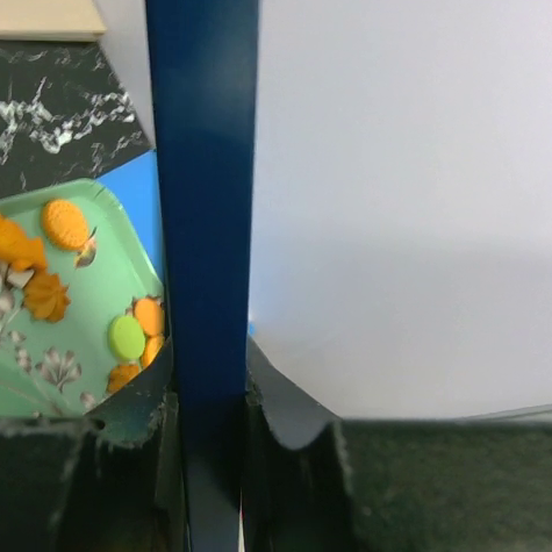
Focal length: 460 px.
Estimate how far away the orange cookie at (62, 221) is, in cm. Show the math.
Actual size ≈ 4.9 cm
Endpoints: (52, 200), (77, 250)
Apparent size = √((77 − 52)² + (250 − 200)²) = 56 px
Distance = focal length × actual size ÷ apparent size = 460 × 4.9 ÷ 56 = 40.2 cm
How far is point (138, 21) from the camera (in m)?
0.586
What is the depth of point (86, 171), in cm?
50.1
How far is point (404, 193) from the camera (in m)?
0.571
